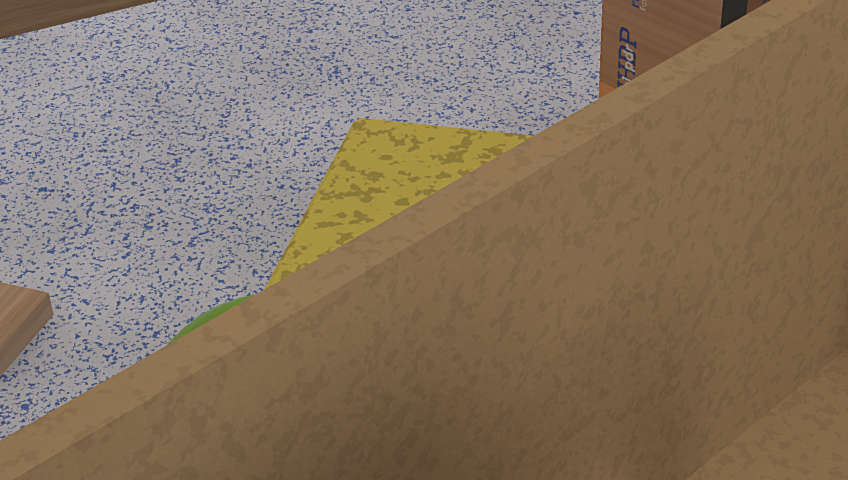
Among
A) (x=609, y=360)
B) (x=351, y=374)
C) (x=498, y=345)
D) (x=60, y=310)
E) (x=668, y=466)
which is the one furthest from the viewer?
(x=60, y=310)

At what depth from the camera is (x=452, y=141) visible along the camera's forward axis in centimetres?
43.8

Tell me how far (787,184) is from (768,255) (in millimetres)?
18

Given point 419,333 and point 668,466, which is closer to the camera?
point 419,333

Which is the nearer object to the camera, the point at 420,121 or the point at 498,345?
the point at 498,345

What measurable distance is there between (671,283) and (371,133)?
140mm

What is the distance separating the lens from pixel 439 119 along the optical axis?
517mm

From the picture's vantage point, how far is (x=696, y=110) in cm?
30.5

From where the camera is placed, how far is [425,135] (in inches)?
17.37

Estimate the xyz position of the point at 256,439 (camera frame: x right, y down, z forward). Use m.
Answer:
(-0.027, 0.033, 0.251)

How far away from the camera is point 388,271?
0.844 ft

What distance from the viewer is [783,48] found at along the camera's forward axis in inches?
12.57

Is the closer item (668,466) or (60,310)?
(668,466)

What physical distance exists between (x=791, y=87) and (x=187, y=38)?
0.970 feet

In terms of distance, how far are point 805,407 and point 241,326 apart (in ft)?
0.653

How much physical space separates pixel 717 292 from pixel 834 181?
0.044 metres

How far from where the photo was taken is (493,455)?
0.306m

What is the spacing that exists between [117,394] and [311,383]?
37mm

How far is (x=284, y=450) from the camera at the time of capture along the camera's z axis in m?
0.258

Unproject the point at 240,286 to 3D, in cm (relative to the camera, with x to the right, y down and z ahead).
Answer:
(-5.4, 1.4, 44.7)

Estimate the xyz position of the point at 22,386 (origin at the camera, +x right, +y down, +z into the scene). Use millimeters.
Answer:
(-109, 40, 415)

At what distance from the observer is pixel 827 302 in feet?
1.277

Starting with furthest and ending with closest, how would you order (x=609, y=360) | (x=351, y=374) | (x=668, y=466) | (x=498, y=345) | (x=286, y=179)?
(x=286, y=179)
(x=668, y=466)
(x=609, y=360)
(x=498, y=345)
(x=351, y=374)
